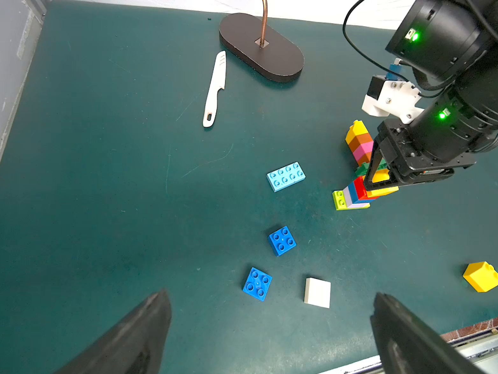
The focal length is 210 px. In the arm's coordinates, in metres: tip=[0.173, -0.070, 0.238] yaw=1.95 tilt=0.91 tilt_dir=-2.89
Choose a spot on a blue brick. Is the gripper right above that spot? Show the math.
Blue brick: pixel (259, 281)
Where the gripper would land: (243, 296)
Gap right in the image: about 0.020 m
Gap up in the image: about 0.019 m
Image right, in the arm's axes = (cos(yaw), sin(yaw)) = (cos(1.95), sin(1.95)) = (-0.370, 0.929)
Image up, in the arm's axes = (-sin(yaw), cos(yaw)) = (-0.929, -0.370)
Move = gap right * image right + gap up * image up = 0.020 * (-0.370, 0.929) + 0.019 * (-0.929, -0.370) = (-0.025, 0.012) m
Goal = tip + move = (0.173, -0.070) + (-0.025, 0.012) = (0.148, -0.058) m
Length of the move = sqrt((-0.025)^2 + 0.012^2) = 0.028 m
Lined up (within 0.02 m)? 0.028 >= 0.02, so no
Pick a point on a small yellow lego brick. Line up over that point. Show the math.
Small yellow lego brick: pixel (482, 276)
Where the gripper would land: (243, 296)
Gap right in the image: about 0.383 m
Gap up in the image: about 0.027 m
Image right, in the arm's axes = (cos(yaw), sin(yaw)) = (cos(1.95), sin(1.95)) = (-0.370, 0.929)
Image up, in the arm's axes = (-sin(yaw), cos(yaw)) = (-0.929, -0.370)
Move = gap right * image right + gap up * image up = 0.383 * (-0.370, 0.929) + 0.027 * (-0.929, -0.370) = (-0.167, 0.346) m
Goal = tip + move = (0.173, -0.070) + (-0.167, 0.346) = (0.006, 0.276) m
Length of the move = sqrt((-0.167)^2 + 0.346^2) = 0.384 m
Lined up to begin with (within 0.02 m)? 0.384 >= 0.02, so no
